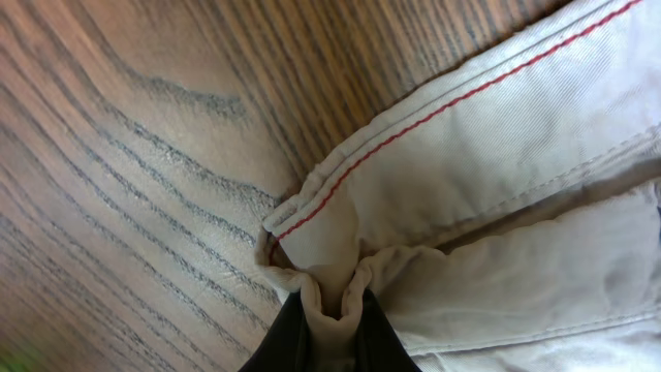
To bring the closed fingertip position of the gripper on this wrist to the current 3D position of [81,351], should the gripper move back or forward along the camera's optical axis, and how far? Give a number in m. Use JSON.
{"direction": "forward", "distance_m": 0.018}

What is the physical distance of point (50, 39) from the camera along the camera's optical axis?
0.083 metres

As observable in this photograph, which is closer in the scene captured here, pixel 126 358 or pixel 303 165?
pixel 303 165

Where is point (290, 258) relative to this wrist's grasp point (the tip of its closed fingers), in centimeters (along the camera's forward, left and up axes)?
(0.1, 1.1, 1.3)

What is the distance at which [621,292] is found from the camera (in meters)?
0.099

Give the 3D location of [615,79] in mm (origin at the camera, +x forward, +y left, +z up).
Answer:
(81, -69, 26)

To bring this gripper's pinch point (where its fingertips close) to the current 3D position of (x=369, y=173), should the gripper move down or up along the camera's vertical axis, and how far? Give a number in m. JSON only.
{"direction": "up", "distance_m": 0.037}

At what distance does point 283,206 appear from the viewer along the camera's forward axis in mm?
93

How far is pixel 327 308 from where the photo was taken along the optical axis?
0.089 m

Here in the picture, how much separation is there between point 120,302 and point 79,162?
0.150 ft

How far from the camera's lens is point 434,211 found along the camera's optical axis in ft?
0.308

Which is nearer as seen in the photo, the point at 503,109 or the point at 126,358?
the point at 503,109

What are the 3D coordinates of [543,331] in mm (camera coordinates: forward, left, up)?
(103, -66, -45)

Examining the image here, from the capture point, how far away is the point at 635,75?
8.0 cm

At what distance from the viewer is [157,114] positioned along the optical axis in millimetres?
88

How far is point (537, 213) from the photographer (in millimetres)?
95

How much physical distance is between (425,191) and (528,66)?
4.0 centimetres

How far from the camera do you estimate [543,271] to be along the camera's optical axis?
0.097 meters

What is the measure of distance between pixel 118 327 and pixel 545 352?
0.139 metres

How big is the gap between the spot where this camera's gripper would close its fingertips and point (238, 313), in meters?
0.032

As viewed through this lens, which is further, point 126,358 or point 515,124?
point 126,358

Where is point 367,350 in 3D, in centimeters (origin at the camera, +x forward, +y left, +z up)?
(6.2, -0.7, -3.0)

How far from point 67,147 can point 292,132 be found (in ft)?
0.206

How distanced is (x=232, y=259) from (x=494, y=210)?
7.7cm
